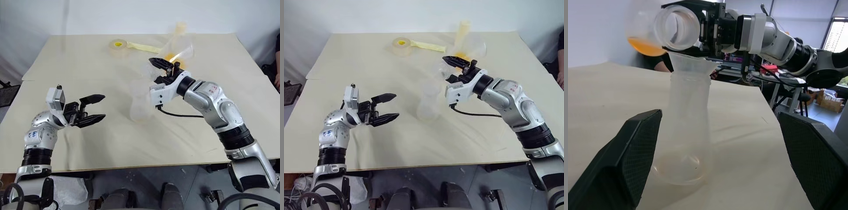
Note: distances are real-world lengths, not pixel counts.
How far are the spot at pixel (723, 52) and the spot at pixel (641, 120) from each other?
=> ~21.4 cm
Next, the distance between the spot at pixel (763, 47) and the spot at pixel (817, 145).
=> Close to 24.7 cm.
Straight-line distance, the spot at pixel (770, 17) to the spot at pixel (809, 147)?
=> They're about 25.8 cm apart.
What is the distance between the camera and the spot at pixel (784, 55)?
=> It's roughly 30.9 cm from the lens.
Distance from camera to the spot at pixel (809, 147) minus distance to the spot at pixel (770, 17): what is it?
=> Depth difference is -19.7 cm.
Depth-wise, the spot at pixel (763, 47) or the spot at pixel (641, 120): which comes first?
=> The closer one is the spot at pixel (641, 120).
